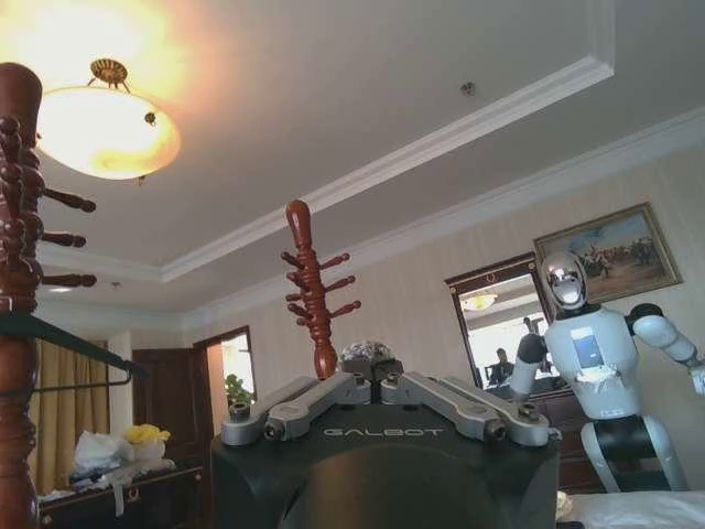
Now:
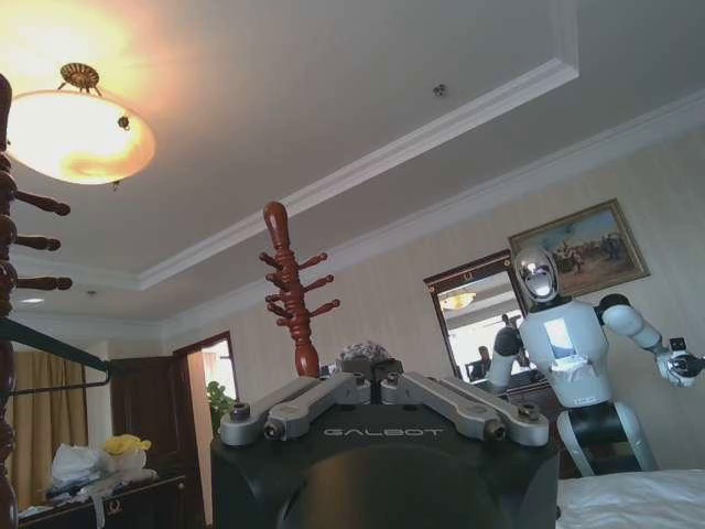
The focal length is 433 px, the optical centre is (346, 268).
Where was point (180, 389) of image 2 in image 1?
[199, 381]
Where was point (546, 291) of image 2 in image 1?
[574, 298]
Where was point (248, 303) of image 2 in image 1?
[269, 298]
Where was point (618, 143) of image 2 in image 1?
[653, 145]
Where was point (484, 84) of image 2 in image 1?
[513, 82]
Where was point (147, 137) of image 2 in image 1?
[172, 133]
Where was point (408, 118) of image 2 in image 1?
[434, 116]
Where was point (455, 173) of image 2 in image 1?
[480, 173]
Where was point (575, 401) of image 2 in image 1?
[601, 413]
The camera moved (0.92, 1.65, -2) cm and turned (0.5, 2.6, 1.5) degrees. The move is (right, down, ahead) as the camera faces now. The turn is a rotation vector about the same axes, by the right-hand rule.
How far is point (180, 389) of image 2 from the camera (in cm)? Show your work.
In image 1: (199, 381)
Lens distortion: small
Without the rotation = (199, 381) rotated by (-0.5, -2.6, -1.5) degrees = (179, 391)
Parallax in y = 391 − 389 = 2 px, too small to triangulate
Estimated depth ≈ 501.5 cm
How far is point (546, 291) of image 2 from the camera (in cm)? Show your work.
In image 1: (574, 298)
Lens distortion: small
Without the rotation = (574, 298) rotated by (-0.5, -2.6, -1.5) degrees = (550, 295)
Parallax in x = 550 − 546 = 4 px, too small to triangulate
Estimated depth ≈ 161.5 cm
